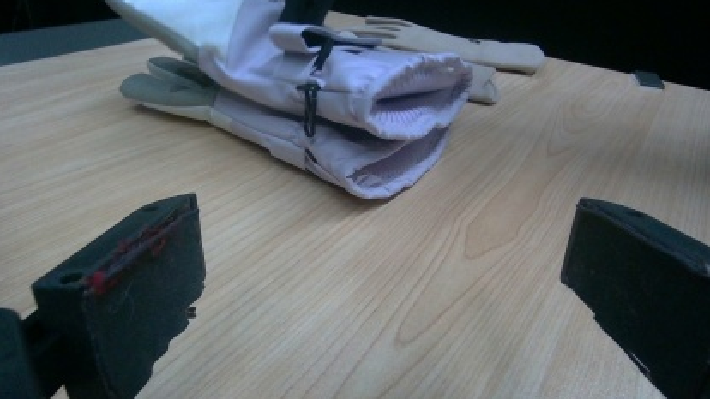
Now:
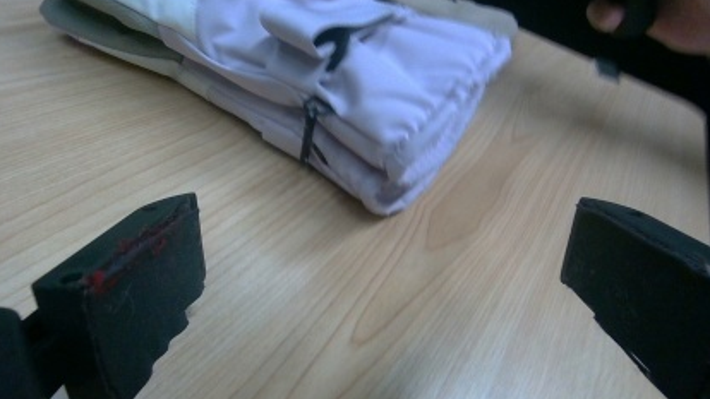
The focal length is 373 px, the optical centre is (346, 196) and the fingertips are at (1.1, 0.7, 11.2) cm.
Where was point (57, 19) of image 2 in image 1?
[132, 90]
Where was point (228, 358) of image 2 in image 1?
[284, 360]
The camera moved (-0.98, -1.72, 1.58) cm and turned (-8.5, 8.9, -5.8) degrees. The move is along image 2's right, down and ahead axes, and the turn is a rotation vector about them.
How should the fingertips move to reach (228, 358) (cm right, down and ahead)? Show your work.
Match in image 1: (284, 360)
Lens distortion: small
With the camera's turn undone = (284, 360) rotated by (8.5, -8.9, 5.8) degrees = (214, 293)
Shift in y = 293 - 358 = -65 px
Pixels from centre = 293 - 196 = 97 px
Depth = (focal length * move down - pixels from centre * move ahead) / shift = (373 * (-1.72) - 97 * 1.58) / (-65) = (-641.56 - 153.26) / (-65) = -794.82 / (-65) = 12.2 cm
Right of the camera = (x - centre x) * depth / focal length = (228 - 346) * 12.2 / 373 = -3.9 cm
Down from the camera = (y - centre y) * depth / focal length = (358 - 196) * 12.2 / 373 = 5.3 cm
Offset = (right, down, depth) - fingertips = (-3.9, 5.3, 12.2) - (1.1, 0.7, 11.2) = (-5.0, 4.6, 1.0) cm
Between the fingers? no
